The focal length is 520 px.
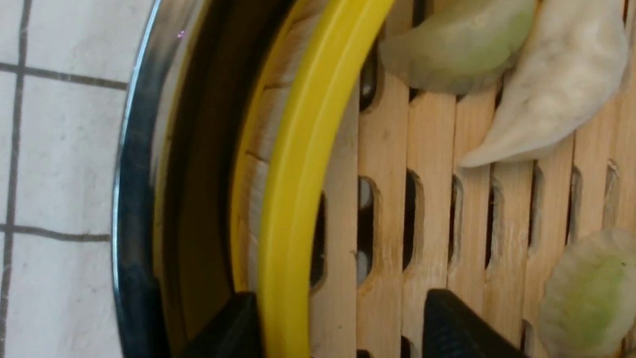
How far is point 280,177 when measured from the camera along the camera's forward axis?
0.090m

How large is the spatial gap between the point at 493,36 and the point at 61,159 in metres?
0.127

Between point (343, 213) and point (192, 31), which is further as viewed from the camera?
point (343, 213)

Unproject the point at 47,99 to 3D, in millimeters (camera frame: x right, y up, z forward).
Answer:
(-80, 23, 156)

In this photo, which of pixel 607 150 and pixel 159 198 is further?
pixel 607 150

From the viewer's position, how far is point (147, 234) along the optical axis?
0.327 ft

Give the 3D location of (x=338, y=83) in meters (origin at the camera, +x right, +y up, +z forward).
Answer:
(0.003, 0.016, 0.088)

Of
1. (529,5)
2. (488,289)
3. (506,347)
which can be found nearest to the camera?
(506,347)

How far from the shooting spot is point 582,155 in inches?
5.79

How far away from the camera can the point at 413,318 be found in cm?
14.2

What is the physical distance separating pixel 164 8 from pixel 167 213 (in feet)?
0.125

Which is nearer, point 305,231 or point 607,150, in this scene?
point 305,231

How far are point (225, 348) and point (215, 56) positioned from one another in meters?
0.056

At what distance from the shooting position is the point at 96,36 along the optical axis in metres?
0.155

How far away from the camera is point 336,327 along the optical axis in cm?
13.2

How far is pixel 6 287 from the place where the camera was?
0.534 feet

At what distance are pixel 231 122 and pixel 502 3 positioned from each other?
68 millimetres

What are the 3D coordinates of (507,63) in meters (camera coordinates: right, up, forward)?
(0.048, 0.029, 0.132)

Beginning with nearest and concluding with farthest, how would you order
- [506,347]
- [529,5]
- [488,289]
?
[506,347] → [529,5] → [488,289]

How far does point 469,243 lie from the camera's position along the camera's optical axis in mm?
142

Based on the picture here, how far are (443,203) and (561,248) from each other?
0.041 metres

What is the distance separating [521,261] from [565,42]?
60 mm

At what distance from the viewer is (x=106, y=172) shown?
0.162 metres
